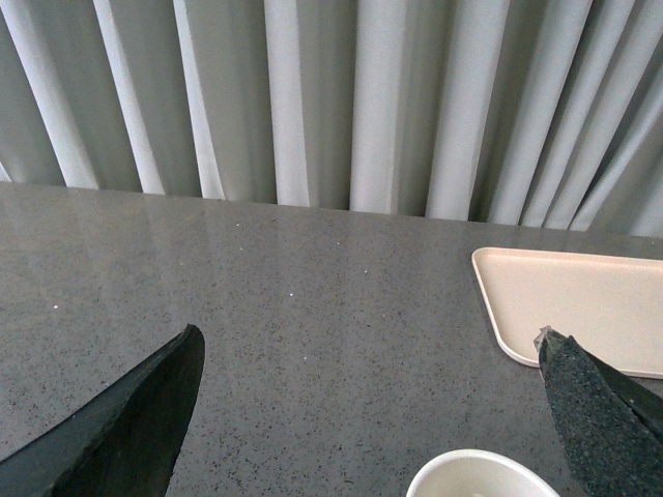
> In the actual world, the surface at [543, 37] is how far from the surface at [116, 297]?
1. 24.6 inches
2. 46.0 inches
1. 24.6 inches
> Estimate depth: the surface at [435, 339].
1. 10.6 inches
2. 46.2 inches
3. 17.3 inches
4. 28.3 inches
3. 17.3 inches
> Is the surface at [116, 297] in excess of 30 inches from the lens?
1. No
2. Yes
1. No
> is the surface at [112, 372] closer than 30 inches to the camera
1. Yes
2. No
1. Yes
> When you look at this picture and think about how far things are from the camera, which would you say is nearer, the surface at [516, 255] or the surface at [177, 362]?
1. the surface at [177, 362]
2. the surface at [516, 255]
1. the surface at [177, 362]
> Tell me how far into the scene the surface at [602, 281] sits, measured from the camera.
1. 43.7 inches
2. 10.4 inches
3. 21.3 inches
3. 21.3 inches
